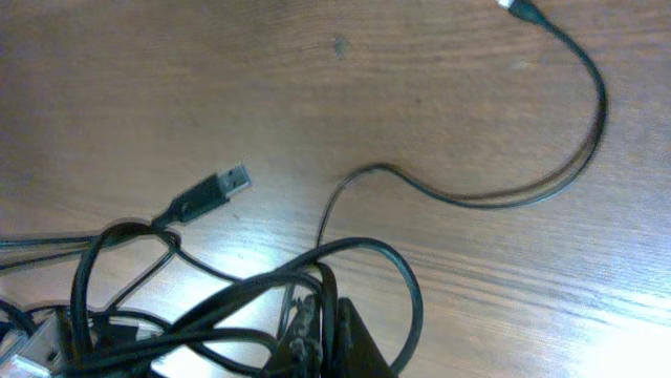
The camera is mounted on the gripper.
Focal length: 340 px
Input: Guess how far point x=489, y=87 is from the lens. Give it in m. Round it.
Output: Estimated at 0.22 m.
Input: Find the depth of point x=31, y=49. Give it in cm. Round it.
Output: 46 cm, roughly.
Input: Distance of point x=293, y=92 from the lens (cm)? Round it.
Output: It's roughly 29 cm from the lens.
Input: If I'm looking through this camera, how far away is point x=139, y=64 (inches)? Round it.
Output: Looks like 15 in.
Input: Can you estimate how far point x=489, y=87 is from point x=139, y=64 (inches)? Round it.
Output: Somewhere around 14 in.
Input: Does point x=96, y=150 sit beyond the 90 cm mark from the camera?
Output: no
